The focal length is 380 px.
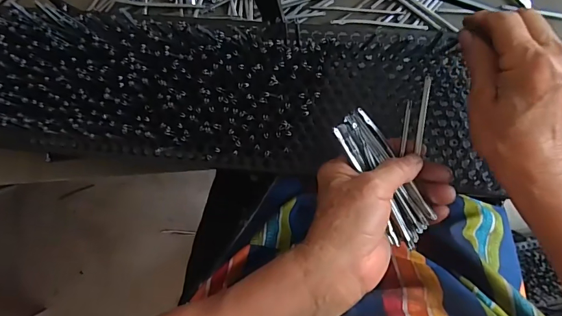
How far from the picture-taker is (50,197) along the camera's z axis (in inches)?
40.63

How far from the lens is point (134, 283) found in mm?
1029

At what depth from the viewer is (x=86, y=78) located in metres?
0.336

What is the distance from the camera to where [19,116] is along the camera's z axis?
0.349 meters

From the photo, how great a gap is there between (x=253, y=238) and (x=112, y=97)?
213mm

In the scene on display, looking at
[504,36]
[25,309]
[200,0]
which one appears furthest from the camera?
[25,309]

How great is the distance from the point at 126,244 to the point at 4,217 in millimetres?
308

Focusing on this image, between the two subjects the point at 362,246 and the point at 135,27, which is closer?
the point at 362,246

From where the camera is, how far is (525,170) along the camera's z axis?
26.7 centimetres

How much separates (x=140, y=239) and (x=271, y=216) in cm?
68.8

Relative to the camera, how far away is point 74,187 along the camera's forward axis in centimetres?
99.1

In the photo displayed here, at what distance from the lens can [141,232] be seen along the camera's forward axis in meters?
1.021

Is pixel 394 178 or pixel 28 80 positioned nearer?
pixel 394 178

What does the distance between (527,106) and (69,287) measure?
1.121m

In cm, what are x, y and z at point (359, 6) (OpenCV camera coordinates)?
(8.8, -17.3, 42.6)

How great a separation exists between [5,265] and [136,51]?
943 mm

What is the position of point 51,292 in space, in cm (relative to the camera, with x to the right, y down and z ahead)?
(-60.0, 35.1, 102.5)

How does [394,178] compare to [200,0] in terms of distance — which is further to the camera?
[200,0]

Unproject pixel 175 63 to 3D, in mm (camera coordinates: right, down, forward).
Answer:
(-91, -82, 326)

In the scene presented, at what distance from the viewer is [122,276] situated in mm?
1036

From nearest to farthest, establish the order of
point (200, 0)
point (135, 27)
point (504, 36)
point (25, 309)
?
point (504, 36) < point (135, 27) < point (200, 0) < point (25, 309)

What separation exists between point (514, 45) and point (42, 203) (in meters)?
1.129

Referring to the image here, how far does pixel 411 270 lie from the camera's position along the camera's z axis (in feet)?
1.234
